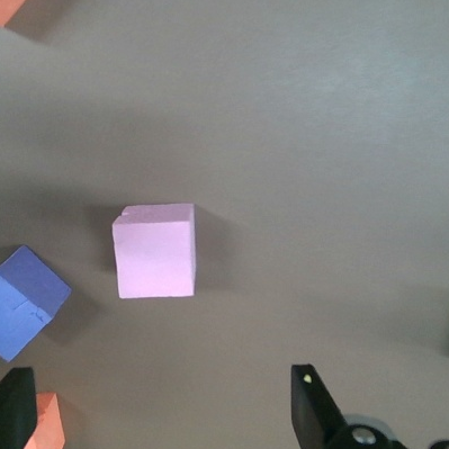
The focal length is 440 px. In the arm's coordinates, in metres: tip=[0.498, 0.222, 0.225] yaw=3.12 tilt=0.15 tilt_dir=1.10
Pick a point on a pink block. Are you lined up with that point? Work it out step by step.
Pink block: pixel (153, 236)
Going straight down, the gripper lands at: (191, 235)
Offset right in the picture ≈ -0.029 m
Offset up in the picture ≈ -0.002 m
Picture right, in the arm's axes = (cos(yaw), sin(yaw)) = (cos(3.12), sin(3.12)) = (-1.000, 0.022)
Picture up, in the arm's axes = (-sin(yaw), cos(yaw)) = (-0.022, -1.000)
Move = offset right · picture right + offset up · picture up = -0.029 · (-1.000, 0.022) + (-0.002) · (-0.022, -1.000) = (0.029, 0.001) m
New position = tip + move = (0.498, 0.222) + (0.029, 0.001) = (0.527, 0.223) m
Length of the move = √(0.029² + 0.001²) = 0.029 m
Lined up (within 0.02 m)? 0.029 ≥ 0.02, so no
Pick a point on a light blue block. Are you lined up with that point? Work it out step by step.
Light blue block: pixel (21, 296)
Going straight down, the gripper lands at: (191, 235)
Offset right in the picture ≈ -0.138 m
Offset up in the picture ≈ -0.053 m
Picture right, in the arm's axes = (cos(yaw), sin(yaw)) = (cos(3.12), sin(3.12)) = (-1.000, 0.022)
Picture up, in the arm's axes = (-sin(yaw), cos(yaw)) = (-0.022, -1.000)
Move = offset right · picture right + offset up · picture up = -0.138 · (-1.000, 0.022) + (-0.053) · (-0.022, -1.000) = (0.139, 0.050) m
New position = tip + move = (0.498, 0.222) + (0.139, 0.050) = (0.637, 0.272) m
Length of the move = √(0.139² + 0.050²) = 0.148 m
Lined up (within 0.02 m)? 0.148 ≥ 0.02, so no
